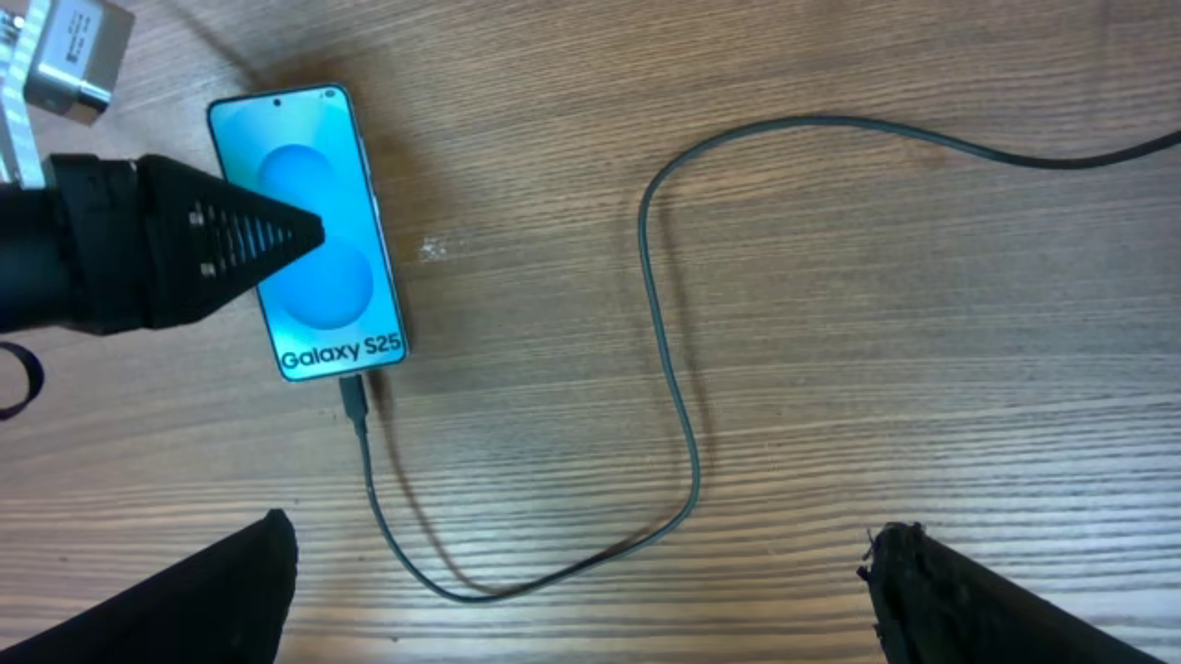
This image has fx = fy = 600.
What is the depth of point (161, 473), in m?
0.38
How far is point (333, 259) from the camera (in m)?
0.31
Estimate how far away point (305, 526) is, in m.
0.38
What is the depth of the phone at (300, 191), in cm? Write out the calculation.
Real size ~ 14.2 cm
Edges: (274, 93), (348, 371)
Size in pixels = sqrt((348 - 274)**2 + (371 - 93)**2) = 288 px
Distance = focal length * real size / size in pixels = 600 * 14.2 / 288 = 29.6 cm
